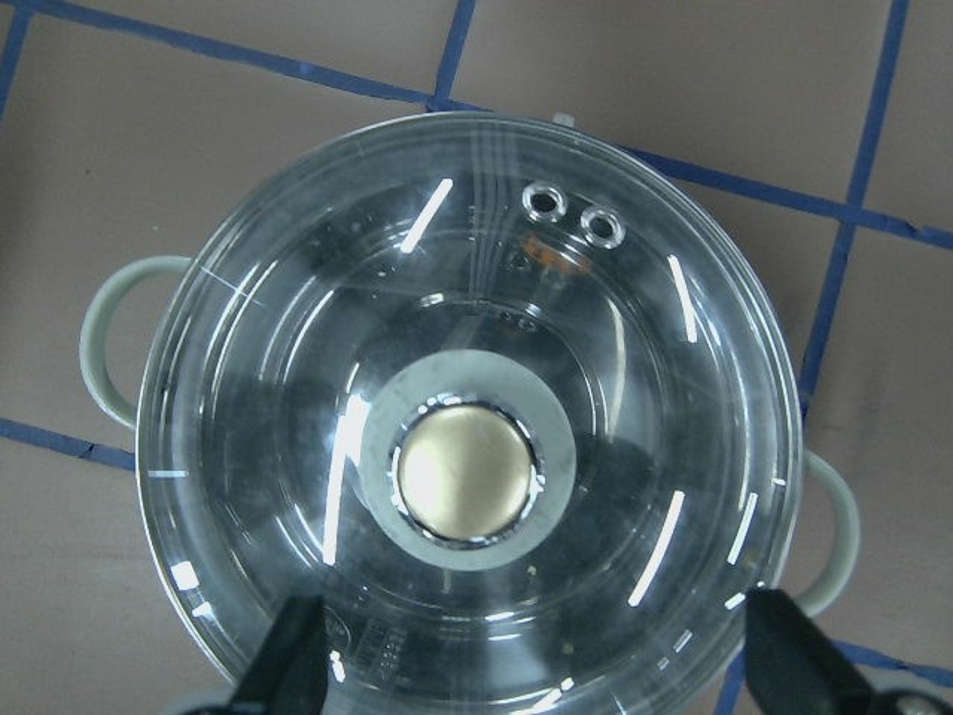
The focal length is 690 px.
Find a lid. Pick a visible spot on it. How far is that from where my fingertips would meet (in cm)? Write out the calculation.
Where the fingertips would meet: pixel (530, 607), depth ≈ 16.0 cm
Lid: pixel (468, 391), depth ≈ 20.7 cm
Forward = object depth − fingertip depth = 20.7 − 16.0 = 4.7 cm
Right of the fingertips ≈ -1.5 cm
Down from the fingertips ≈ -4.8 cm
Distance = √(forward² + right² + down²) = √(4.7² + (-1.5)² + (-4.8)²) = 6.9 cm
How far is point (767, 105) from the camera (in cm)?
38.7
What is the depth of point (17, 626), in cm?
38.4
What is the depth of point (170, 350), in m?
0.253
